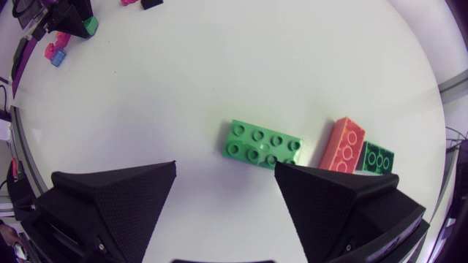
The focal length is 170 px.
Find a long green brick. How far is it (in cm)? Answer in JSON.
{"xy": [262, 143], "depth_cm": 13.1}
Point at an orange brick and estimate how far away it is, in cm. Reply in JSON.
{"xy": [345, 147], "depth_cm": 12.6}
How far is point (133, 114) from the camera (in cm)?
15.6
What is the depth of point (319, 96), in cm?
15.7
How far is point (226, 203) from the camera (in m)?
0.140
